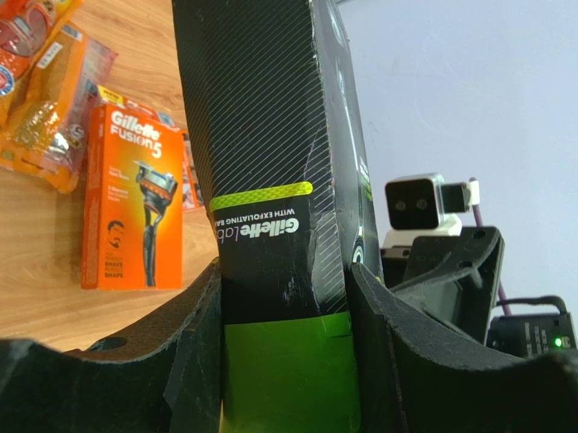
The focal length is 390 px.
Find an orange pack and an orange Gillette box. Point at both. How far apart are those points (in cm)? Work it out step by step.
Orange pack: pixel (39, 143), depth ≈ 33.8 cm
Orange Gillette box: pixel (133, 209), depth ≈ 37.8 cm
Difference across the image ≈ 8.7 cm
Depth difference = 37.8 - 33.8 = 4.0 cm
Straight-line distance = √(difference across the image² + depth difference²) = √(8.7² + 4.0²) = 9.6 cm
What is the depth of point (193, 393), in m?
0.083
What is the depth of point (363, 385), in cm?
11.3
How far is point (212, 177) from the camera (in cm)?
12.5
